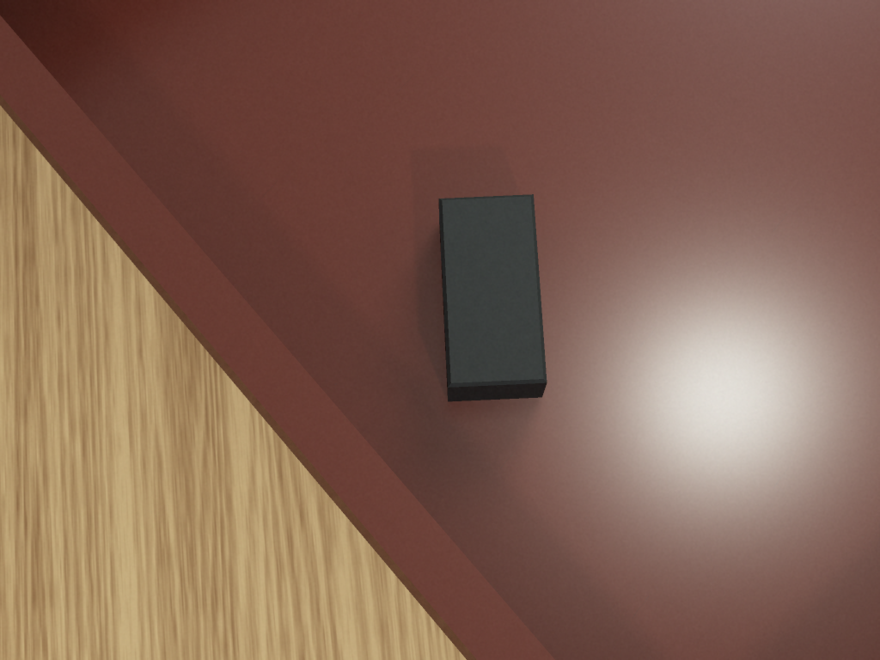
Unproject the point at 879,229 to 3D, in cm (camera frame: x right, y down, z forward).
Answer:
(13.3, -3.1, 37.1)

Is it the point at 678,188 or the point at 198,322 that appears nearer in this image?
the point at 198,322

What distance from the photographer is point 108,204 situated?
29.8cm

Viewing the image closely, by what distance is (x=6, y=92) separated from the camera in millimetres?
306

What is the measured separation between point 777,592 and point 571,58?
0.571 feet

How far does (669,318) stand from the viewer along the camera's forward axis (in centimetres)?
36.4

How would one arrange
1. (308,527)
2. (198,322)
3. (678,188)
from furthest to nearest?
(678,188) → (308,527) → (198,322)

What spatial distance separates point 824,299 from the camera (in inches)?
14.38

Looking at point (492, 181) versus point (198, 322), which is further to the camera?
point (492, 181)

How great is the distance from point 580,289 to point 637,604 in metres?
0.09

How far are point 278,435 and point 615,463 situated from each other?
0.322 ft

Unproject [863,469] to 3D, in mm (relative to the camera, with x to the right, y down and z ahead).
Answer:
(121, 40, 351)

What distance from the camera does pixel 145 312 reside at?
36.9cm

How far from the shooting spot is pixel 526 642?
0.27 m

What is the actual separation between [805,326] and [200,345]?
0.18 metres

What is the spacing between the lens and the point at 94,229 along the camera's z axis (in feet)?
1.23

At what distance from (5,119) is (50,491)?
121 mm

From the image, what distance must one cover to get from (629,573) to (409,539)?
0.09 metres

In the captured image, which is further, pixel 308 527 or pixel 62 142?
pixel 308 527

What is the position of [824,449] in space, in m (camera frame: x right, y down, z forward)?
(0.111, 0.035, 0.353)

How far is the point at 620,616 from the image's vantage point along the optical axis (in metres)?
0.34

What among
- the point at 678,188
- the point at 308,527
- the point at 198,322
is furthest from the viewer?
the point at 678,188

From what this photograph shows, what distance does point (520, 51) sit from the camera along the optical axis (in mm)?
389
